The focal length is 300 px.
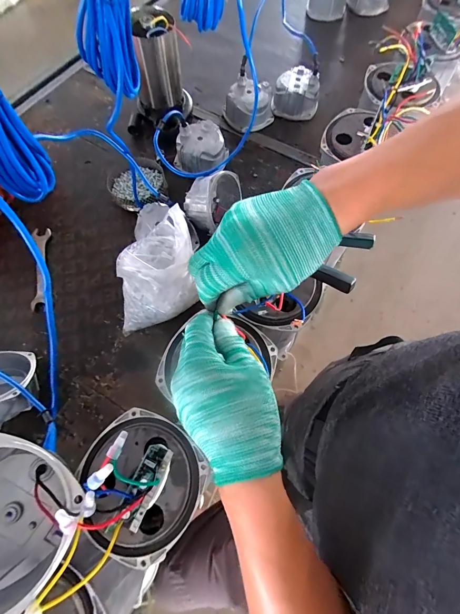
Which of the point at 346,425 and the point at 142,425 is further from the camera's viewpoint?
the point at 142,425

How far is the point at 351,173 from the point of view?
0.246 m

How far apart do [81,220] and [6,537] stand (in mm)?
651

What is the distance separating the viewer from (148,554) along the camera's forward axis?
0.976 feet

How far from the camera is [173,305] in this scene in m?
0.551

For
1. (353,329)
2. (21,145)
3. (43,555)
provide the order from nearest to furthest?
1. (43,555)
2. (21,145)
3. (353,329)

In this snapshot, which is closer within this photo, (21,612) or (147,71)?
(21,612)

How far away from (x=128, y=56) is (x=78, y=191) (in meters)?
0.446

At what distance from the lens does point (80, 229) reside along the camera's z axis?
730 mm

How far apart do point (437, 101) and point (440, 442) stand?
604 millimetres

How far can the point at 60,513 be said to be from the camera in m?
0.232

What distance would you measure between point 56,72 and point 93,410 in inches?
46.53

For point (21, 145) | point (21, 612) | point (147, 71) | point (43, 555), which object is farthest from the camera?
point (147, 71)

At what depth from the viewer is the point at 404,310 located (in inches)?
61.41

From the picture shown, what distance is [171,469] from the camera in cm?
32.2

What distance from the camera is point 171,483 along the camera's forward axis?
1.044 feet

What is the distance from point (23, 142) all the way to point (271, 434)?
0.428 m

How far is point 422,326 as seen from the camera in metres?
1.597

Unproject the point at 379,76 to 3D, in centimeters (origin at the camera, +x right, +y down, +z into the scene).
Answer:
(28.3, -43.8, 56.2)

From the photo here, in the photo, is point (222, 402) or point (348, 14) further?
point (348, 14)

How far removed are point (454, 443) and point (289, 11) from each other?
58.31 inches

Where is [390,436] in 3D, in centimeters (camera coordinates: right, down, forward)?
(13.7, 11.0, 25.3)

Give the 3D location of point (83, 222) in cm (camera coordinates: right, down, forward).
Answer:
(-36.6, -21.1, 74.0)
